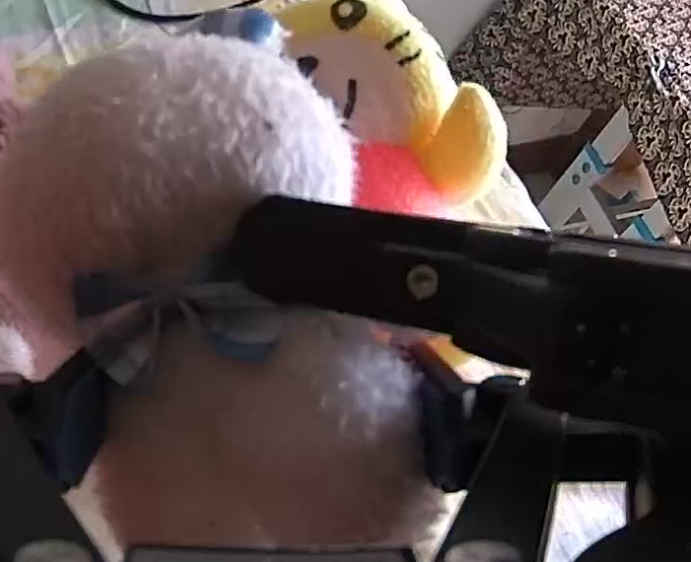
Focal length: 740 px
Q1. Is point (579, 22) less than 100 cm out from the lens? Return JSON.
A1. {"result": true}

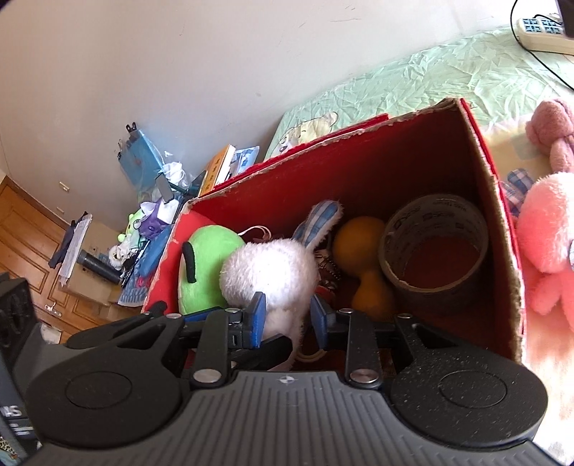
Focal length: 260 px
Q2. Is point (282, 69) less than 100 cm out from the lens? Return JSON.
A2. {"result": true}

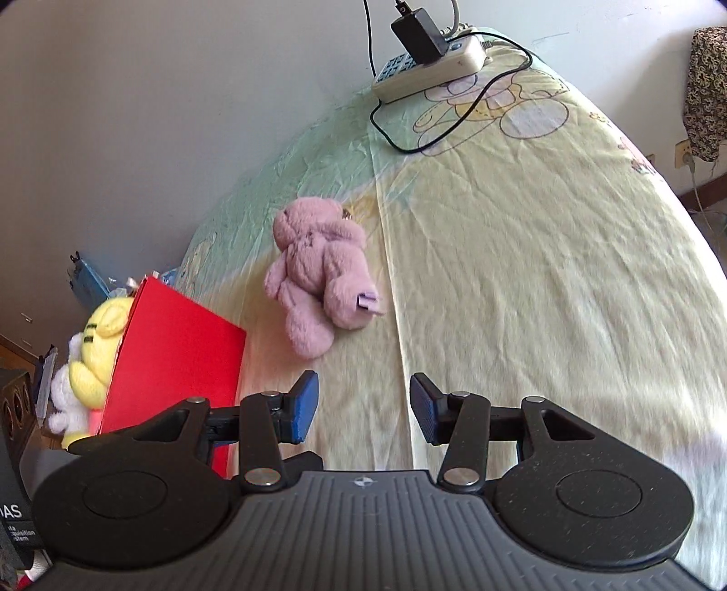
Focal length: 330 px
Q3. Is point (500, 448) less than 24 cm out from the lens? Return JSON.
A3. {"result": true}

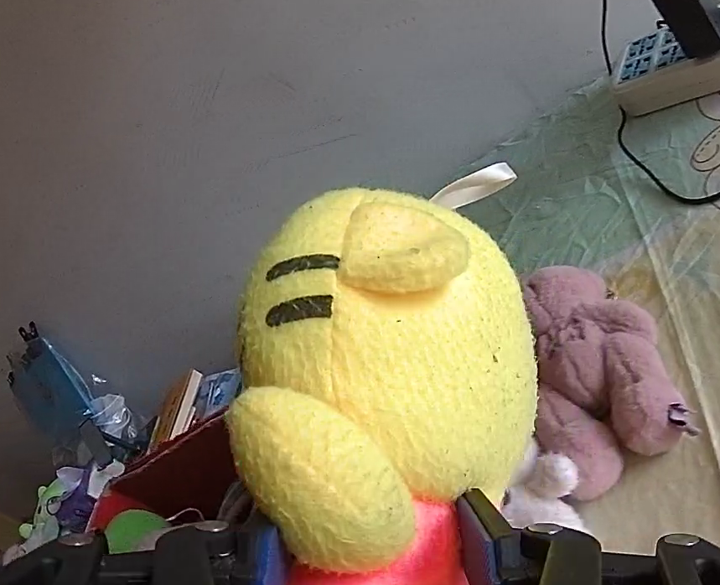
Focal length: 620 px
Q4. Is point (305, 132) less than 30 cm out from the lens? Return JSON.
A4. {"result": false}

